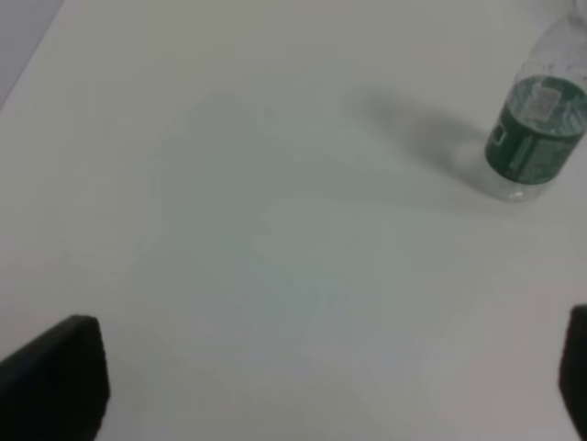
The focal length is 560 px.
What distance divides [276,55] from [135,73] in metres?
0.125

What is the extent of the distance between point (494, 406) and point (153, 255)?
0.221m

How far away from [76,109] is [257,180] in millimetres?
164

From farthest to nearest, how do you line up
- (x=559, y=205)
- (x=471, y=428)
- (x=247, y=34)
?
(x=247, y=34)
(x=559, y=205)
(x=471, y=428)

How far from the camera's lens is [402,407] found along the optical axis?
0.303 metres

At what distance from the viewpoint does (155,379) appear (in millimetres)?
308

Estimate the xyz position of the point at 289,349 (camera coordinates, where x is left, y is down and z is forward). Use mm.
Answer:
(2, 76, 323)

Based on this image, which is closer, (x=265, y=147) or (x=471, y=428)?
(x=471, y=428)

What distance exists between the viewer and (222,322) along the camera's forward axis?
333mm

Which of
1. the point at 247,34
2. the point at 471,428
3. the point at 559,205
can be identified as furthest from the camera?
the point at 247,34

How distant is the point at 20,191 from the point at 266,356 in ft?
0.698

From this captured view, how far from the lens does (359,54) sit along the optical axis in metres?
0.509

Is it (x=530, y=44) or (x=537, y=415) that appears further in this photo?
(x=530, y=44)

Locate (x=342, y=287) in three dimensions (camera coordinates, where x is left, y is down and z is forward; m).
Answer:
(-0.032, 0.044, 0.350)

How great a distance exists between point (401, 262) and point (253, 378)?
0.122 m

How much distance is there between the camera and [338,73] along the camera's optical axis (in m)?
0.490

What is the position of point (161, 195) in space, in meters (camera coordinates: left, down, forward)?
(0.092, -0.016, 0.395)

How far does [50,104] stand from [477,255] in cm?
34.7

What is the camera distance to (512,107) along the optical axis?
354 millimetres

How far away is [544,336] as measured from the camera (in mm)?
333

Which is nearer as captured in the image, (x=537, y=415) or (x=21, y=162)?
(x=537, y=415)

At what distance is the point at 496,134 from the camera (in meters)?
0.376

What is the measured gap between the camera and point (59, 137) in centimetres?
42.9
